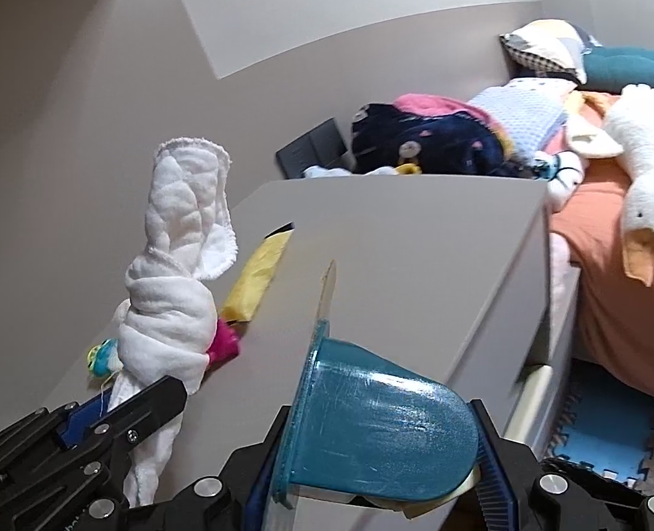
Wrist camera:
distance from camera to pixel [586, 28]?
Around 1774 millimetres
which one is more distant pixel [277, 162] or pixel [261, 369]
Pixel [277, 162]
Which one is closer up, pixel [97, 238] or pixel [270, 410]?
Pixel [270, 410]
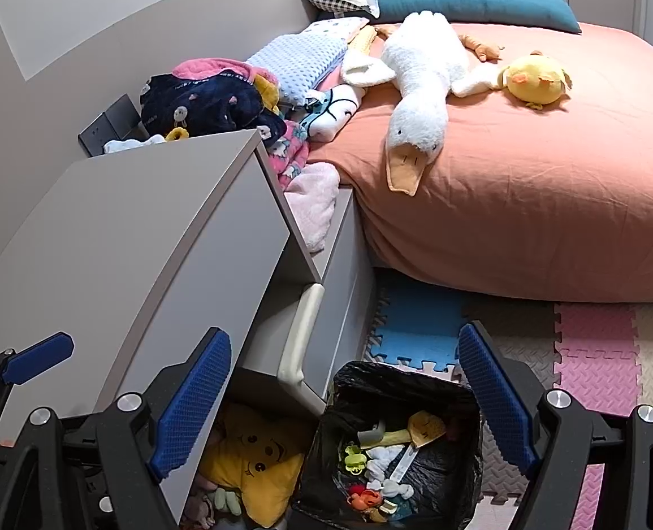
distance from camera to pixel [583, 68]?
Around 859 millimetres
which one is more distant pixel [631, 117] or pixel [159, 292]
Pixel [631, 117]
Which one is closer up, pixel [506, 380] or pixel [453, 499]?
Pixel [506, 380]
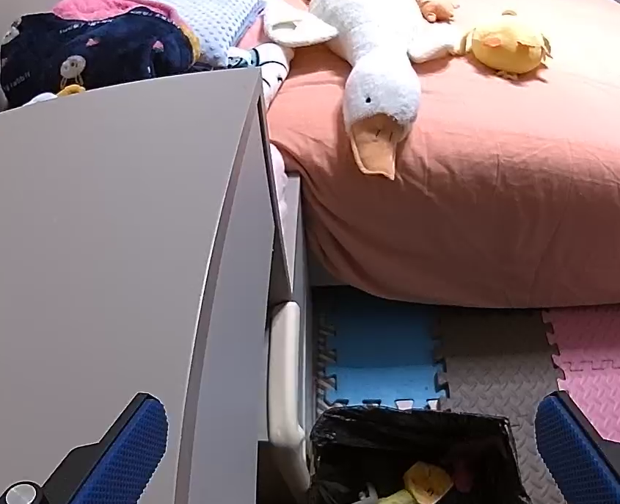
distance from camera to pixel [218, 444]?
Around 206 millimetres
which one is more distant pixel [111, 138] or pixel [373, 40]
Pixel [373, 40]
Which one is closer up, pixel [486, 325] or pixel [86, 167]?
Pixel [86, 167]
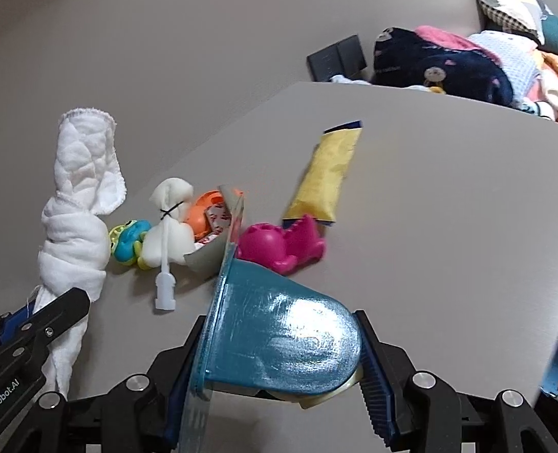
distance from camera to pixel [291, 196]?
Around 301 millimetres
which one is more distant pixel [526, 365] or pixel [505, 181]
Pixel [505, 181]
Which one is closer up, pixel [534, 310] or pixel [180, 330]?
Pixel [534, 310]
